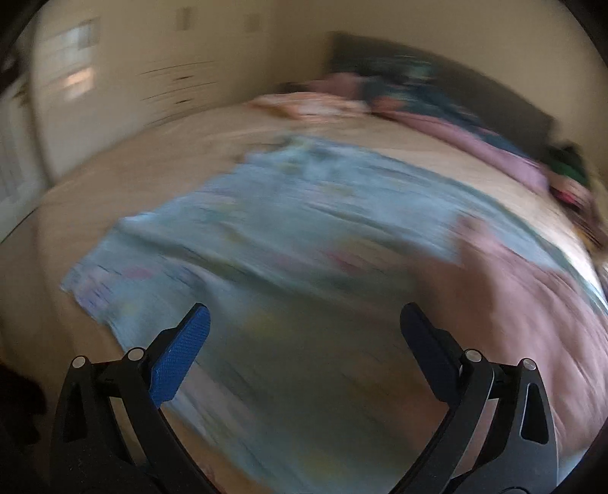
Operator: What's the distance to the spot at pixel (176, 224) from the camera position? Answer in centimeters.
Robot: Roughly 27.0 centimeters from the viewpoint.
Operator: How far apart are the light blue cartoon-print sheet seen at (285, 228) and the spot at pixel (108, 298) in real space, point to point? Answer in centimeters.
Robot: approx 22.8 centimeters
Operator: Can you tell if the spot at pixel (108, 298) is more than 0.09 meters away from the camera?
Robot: yes
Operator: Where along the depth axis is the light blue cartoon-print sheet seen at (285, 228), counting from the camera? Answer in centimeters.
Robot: Roughly 29.6 centimeters from the viewpoint.
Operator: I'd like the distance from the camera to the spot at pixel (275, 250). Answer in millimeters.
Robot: It's 258 millimeters away.
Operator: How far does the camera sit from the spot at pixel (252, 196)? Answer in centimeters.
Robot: Roughly 34.5 centimeters.
